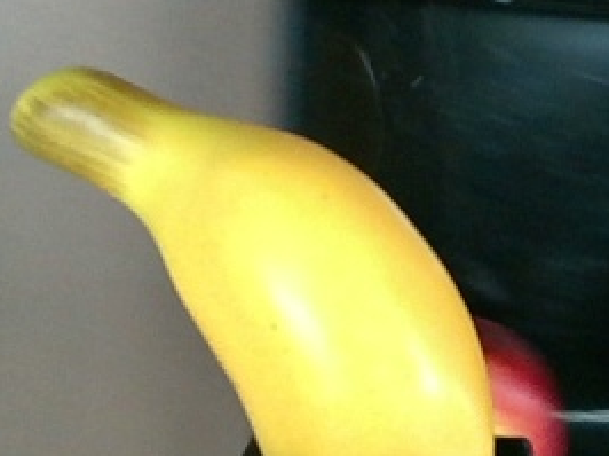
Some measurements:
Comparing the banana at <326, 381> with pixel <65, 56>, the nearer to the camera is the banana at <326, 381>.
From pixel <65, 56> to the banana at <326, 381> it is 10.0 inches.
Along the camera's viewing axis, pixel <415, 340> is 5.2 inches out.
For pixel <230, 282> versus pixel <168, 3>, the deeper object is pixel <168, 3>.
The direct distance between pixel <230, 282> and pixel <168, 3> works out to 9.1 inches.
